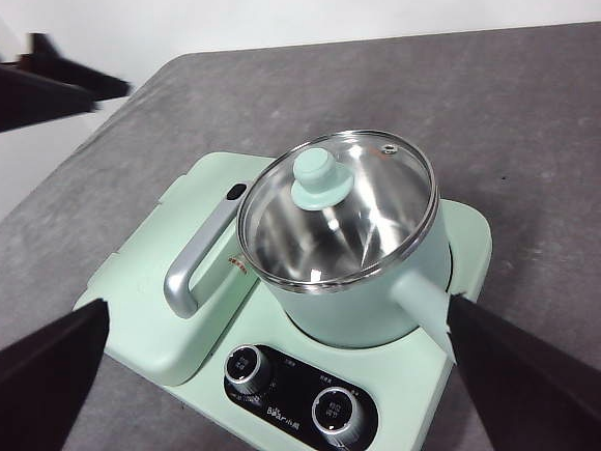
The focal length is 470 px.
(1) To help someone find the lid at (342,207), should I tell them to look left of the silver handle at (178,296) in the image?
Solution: no
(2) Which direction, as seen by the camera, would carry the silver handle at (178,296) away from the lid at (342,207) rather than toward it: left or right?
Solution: left
